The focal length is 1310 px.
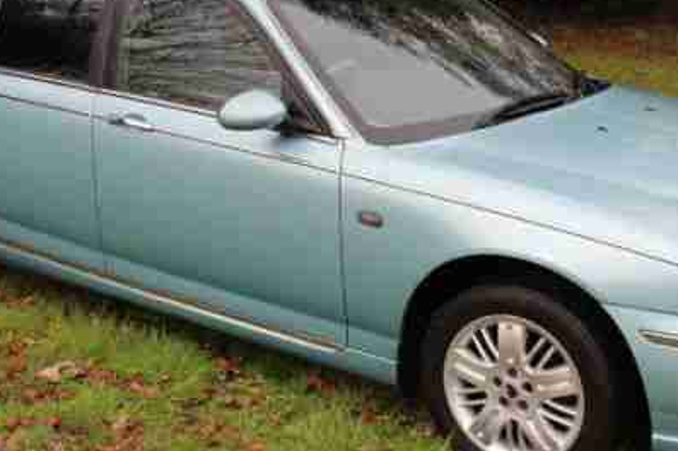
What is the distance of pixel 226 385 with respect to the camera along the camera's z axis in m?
5.26

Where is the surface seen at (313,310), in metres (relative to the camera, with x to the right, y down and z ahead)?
(-0.09, 0.31, 4.77)

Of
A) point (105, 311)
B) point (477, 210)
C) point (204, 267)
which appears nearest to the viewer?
point (477, 210)

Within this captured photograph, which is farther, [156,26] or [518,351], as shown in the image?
[156,26]

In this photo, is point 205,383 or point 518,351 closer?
point 518,351

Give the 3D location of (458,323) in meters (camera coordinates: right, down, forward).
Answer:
(0.40, 0.33, 4.40)

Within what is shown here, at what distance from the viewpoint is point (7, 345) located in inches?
222

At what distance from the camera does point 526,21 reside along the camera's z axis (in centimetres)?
1616

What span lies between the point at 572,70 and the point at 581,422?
1.99 meters

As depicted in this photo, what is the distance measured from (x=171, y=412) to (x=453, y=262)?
133 centimetres

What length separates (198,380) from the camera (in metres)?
5.24

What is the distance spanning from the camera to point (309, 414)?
4.96 metres

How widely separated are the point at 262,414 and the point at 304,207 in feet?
2.83

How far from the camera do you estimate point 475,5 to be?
573cm

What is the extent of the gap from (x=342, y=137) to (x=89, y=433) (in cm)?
142

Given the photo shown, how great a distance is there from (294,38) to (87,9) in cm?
111

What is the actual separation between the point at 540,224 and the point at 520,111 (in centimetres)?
93

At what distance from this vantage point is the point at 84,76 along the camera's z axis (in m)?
5.41

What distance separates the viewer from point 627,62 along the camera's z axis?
14013mm

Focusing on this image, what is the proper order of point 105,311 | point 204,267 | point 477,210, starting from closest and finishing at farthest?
point 477,210
point 204,267
point 105,311

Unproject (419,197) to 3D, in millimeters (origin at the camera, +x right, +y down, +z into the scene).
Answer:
(269, -95, 4389)

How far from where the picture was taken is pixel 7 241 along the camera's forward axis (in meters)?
5.84
